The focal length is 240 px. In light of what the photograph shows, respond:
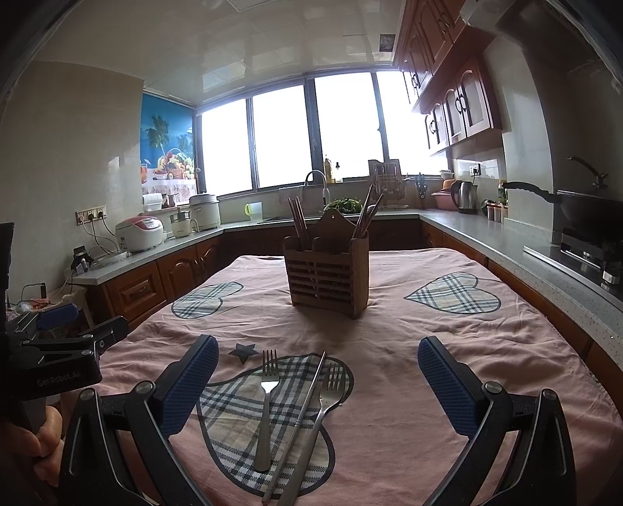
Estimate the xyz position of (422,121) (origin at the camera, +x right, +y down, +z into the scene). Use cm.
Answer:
(97.3, -133.3, 174.6)

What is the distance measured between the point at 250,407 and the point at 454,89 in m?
1.672

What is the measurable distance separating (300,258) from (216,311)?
0.708ft

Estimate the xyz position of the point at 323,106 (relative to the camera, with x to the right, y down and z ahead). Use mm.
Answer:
(74, -1618, 2026)

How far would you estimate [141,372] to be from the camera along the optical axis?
0.273 metres

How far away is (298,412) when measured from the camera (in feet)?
0.732

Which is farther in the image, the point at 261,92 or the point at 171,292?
the point at 261,92

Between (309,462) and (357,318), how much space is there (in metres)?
0.272

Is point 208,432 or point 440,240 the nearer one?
point 208,432

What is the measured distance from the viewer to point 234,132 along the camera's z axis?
223.5 centimetres

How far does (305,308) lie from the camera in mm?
467

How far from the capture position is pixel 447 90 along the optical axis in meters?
1.050

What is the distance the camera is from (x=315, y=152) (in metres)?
2.165

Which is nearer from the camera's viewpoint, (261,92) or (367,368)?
(367,368)

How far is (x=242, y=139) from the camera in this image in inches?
88.43

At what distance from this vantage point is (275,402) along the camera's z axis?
24.1 centimetres

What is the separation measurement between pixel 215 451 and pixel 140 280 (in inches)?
44.84

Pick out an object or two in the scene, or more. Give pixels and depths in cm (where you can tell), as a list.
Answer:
- wooden slatted utensil holder (327, 281): 42.4 cm
- stove (589, 255)
- rice cooker (140, 233): 113.9 cm
- thin metal chopstick (301, 415): 21.8 cm
- pink tablecloth (486, 350): 24.3 cm
